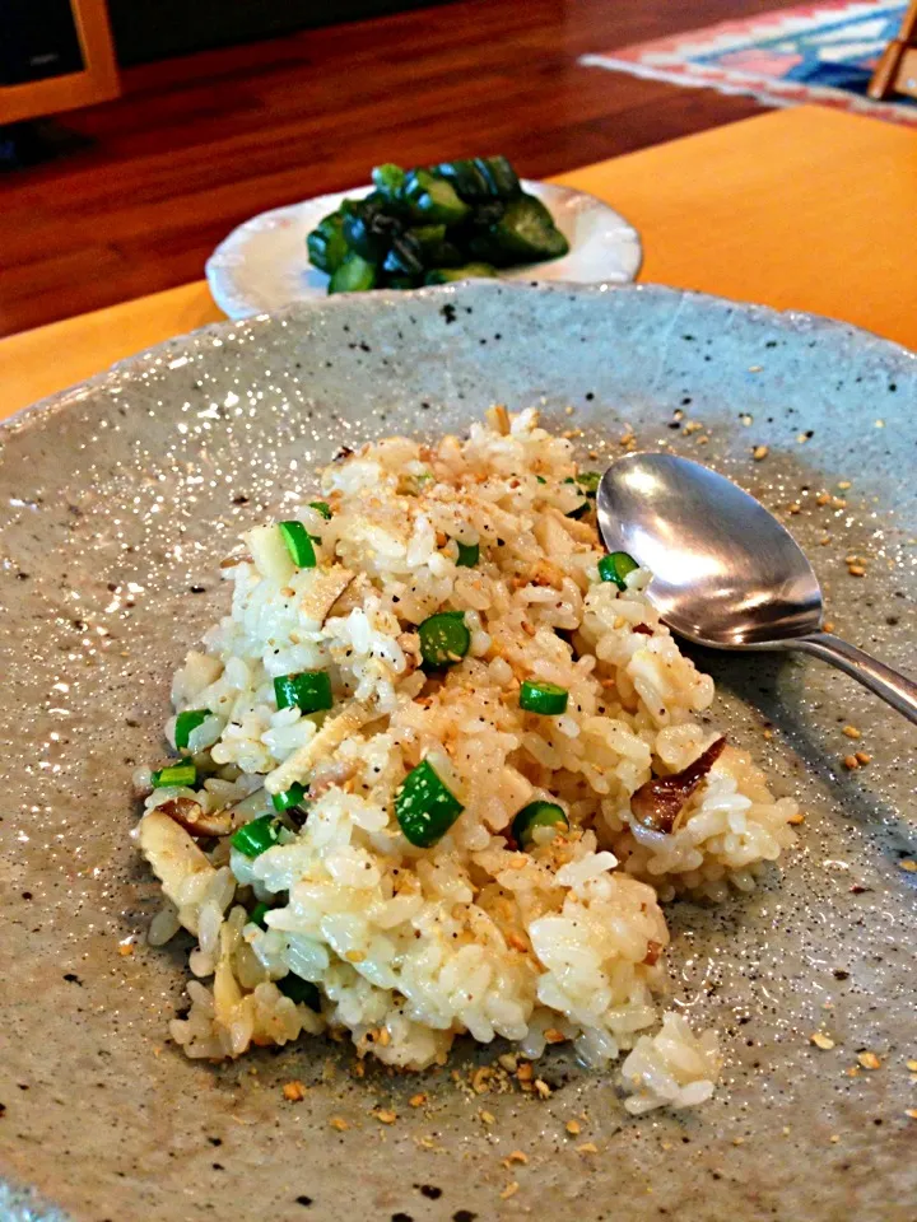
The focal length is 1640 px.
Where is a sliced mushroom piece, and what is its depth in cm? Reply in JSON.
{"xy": [176, 864], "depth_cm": 29.6}
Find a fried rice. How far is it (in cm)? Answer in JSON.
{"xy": [487, 755], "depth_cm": 29.7}
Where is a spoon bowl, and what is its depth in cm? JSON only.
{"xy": [707, 553], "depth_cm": 36.7}
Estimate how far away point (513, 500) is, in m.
0.345
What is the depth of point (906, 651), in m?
0.345
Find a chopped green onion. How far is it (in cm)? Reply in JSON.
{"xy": [426, 806], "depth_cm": 28.5}
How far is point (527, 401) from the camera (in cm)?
40.6
